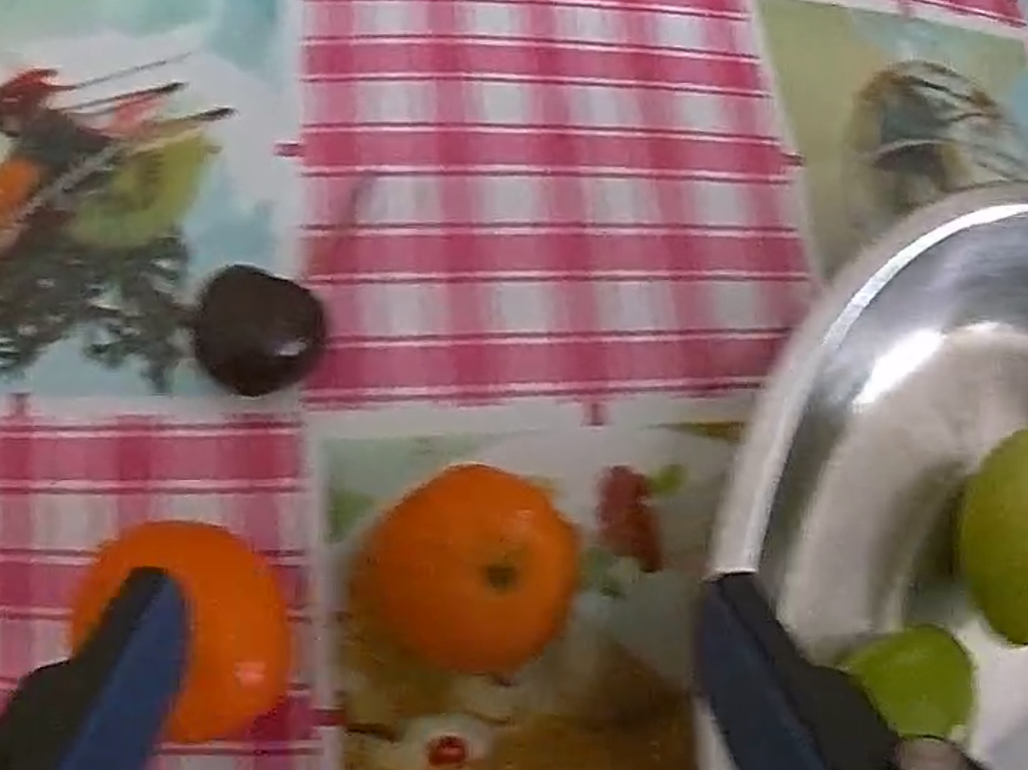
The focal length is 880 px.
Input: Does the orange at <469, 567> measure less than 50 millimeters from side to side? Write 1 for yes and 0 for no.
Output: 1
Input: To pick up the dark cherry at <262, 329>, how wide is it across? Roughly is fine.
Output: The true width of the dark cherry at <262, 329> is 27 millimeters.
Input: Estimate depth: the steel bowl. Roughly is fine.
Output: The steel bowl sits 200 millimeters from the camera.
